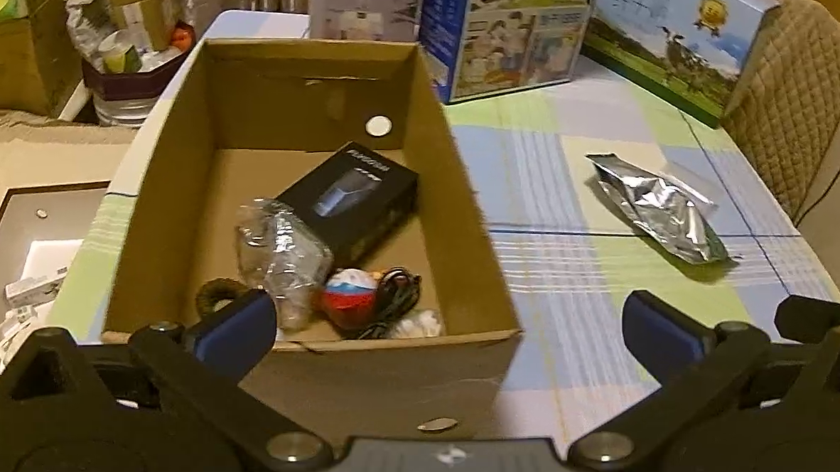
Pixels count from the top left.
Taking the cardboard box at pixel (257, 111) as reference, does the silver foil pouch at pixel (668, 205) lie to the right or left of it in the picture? Right.
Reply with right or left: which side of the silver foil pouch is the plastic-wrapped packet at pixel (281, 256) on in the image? Left.
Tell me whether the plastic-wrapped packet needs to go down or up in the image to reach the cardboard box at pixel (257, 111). Up.
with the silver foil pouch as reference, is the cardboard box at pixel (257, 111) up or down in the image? Up.
